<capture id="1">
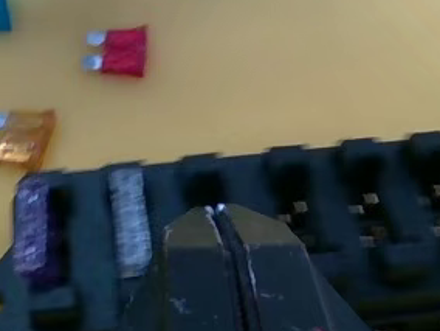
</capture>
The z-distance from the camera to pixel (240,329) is 65 mm.
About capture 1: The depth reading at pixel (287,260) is 75 mm.
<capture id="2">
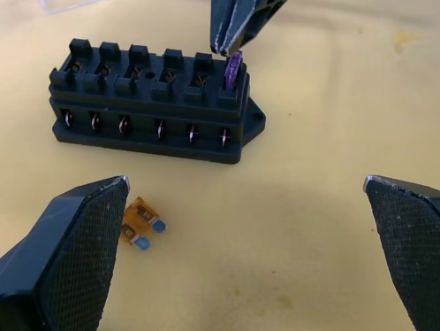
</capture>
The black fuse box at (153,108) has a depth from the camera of 160 mm.
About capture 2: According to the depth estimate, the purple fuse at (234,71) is 155 mm from the camera.
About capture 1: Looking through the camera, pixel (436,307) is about 130 mm away.
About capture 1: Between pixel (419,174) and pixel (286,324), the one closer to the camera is pixel (286,324).
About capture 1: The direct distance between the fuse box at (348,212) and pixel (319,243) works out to 11 mm.
